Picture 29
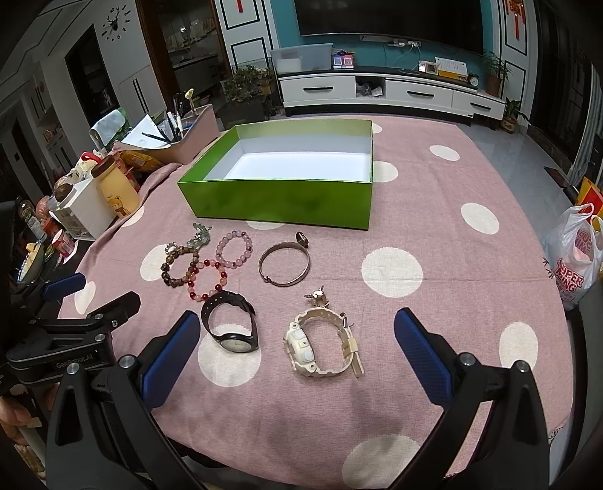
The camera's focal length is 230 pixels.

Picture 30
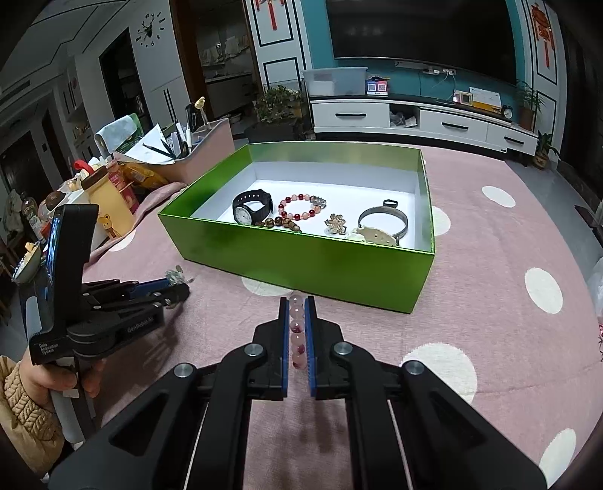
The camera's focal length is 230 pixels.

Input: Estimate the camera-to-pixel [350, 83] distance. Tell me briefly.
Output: It's roughly 54.7 inches from the lens.
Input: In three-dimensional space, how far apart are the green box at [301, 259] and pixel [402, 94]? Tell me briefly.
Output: 79.1 inches
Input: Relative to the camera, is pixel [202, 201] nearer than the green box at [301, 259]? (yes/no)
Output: no
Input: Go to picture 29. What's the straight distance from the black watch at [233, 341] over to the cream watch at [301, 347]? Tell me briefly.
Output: 2.6 inches
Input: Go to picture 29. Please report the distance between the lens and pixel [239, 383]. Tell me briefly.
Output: 7.5 inches from the camera.
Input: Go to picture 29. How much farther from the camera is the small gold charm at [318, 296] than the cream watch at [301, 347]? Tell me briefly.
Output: The gap is 2.3 inches.
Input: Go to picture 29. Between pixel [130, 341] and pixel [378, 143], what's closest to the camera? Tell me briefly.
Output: Pixel [130, 341], by the look of it.
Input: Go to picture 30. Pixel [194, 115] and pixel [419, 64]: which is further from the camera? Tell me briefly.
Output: I think pixel [419, 64].
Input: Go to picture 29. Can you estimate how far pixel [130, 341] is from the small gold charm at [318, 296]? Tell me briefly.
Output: Just about 9.9 inches.
